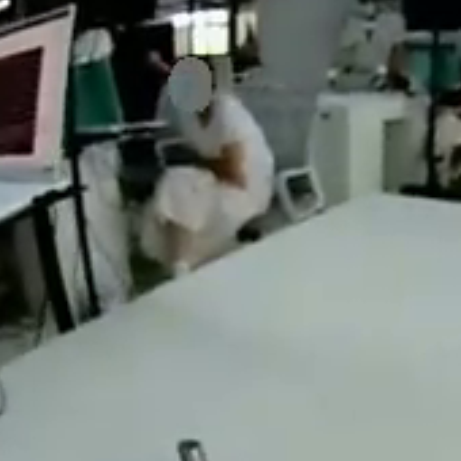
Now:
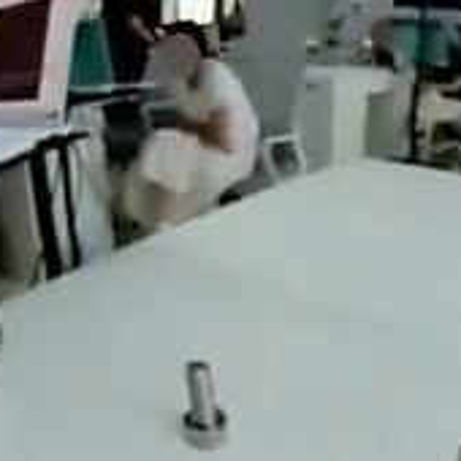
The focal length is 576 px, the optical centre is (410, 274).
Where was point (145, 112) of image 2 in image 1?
[159, 149]
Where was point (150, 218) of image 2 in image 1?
[168, 257]
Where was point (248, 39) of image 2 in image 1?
[263, 68]
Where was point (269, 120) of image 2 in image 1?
[284, 153]
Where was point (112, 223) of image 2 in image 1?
[130, 263]
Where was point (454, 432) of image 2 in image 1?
out of view
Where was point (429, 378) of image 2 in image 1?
[437, 439]
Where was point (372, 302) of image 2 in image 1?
[380, 355]
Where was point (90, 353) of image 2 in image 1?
[92, 419]
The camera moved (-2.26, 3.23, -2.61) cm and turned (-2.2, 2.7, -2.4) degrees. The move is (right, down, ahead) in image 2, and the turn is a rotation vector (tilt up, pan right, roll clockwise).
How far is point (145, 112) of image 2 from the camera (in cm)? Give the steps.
Same point in image 1: (159, 149)
Lens distortion: too large to triangulate
Estimated depth: about 236.9 cm
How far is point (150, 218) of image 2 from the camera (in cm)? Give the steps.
Same point in image 1: (168, 257)
Lens distortion: too large to triangulate
Estimated depth: about 226.5 cm
